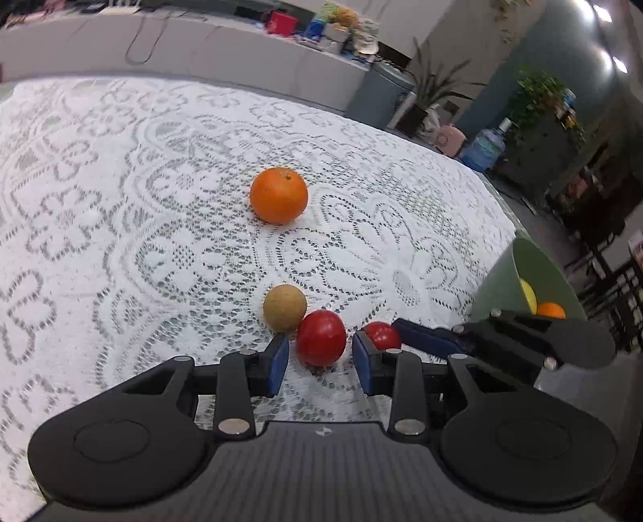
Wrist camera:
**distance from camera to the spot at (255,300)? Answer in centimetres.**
18.3 centimeters.

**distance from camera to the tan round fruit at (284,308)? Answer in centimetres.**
16.7 centimeters.

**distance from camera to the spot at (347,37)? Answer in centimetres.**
133.9 centimeters.

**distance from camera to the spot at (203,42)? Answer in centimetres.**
103.5 centimeters.

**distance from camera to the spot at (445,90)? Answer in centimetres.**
166.6 centimeters.

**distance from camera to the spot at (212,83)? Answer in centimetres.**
123.4 centimeters.

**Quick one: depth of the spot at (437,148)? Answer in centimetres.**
207.9 centimeters.

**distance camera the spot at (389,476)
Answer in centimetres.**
4.5 centimeters.

